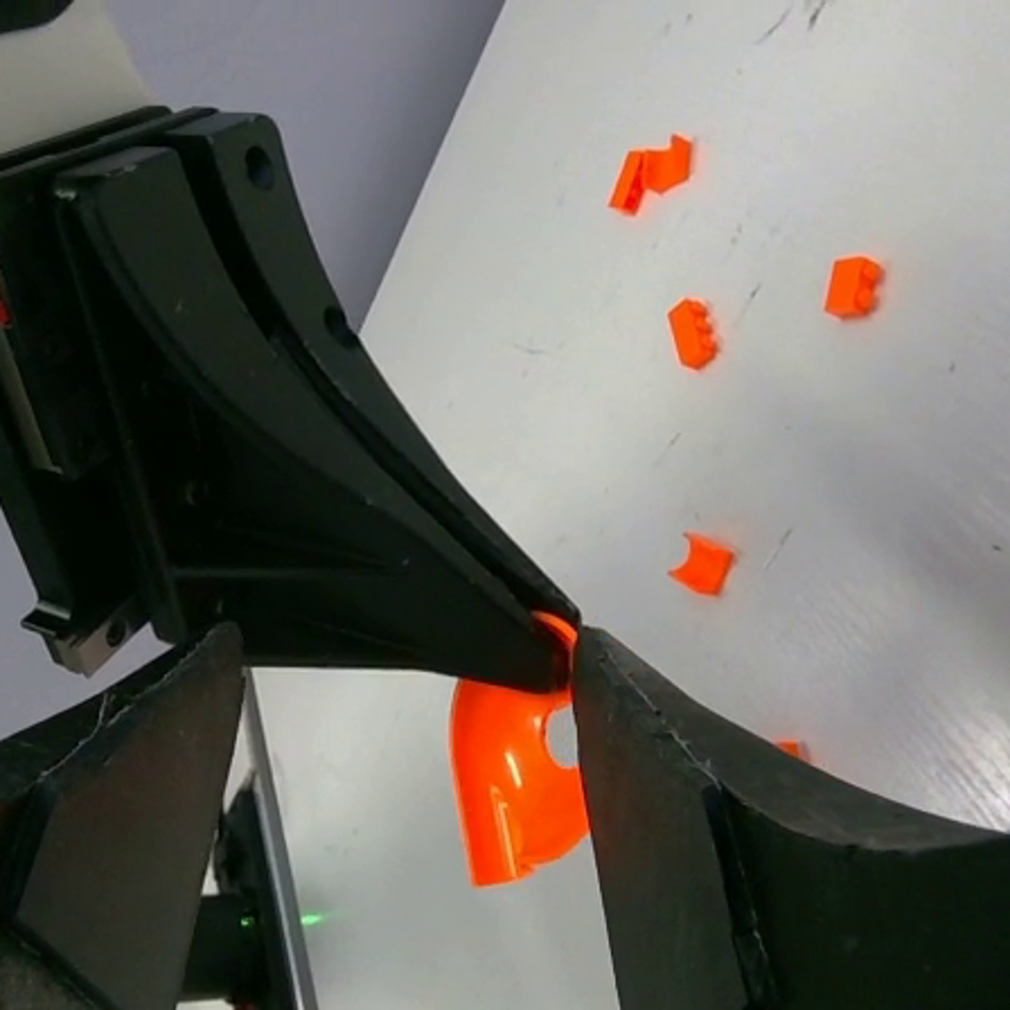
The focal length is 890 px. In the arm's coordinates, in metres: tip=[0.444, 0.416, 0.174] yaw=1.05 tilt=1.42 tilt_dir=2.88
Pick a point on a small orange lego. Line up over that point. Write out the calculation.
Small orange lego: at (690, 321)
Going straight down, the gripper lands at: (940, 731)
Offset right in the image ~ -0.052 m
Offset up in the image ~ 0.152 m
Image right, in the arm's axes = (cos(yaw), sin(yaw)) = (cos(1.05), sin(1.05)) = (0.498, 0.867)
Image up, in the arm's axes = (-sin(yaw), cos(yaw)) = (-0.867, 0.498)
Move = offset right * image right + offset up * image up = -0.052 * (0.498, 0.867) + 0.152 * (-0.867, 0.498) = (-0.158, 0.031) m
Target = tip + move = (0.444, 0.416) + (-0.158, 0.031) = (0.286, 0.447) m
Length of the move = sqrt((-0.158)**2 + 0.031**2) = 0.161 m
Lined up before moving (within 0.02 m)? 0.161 >= 0.02, so no
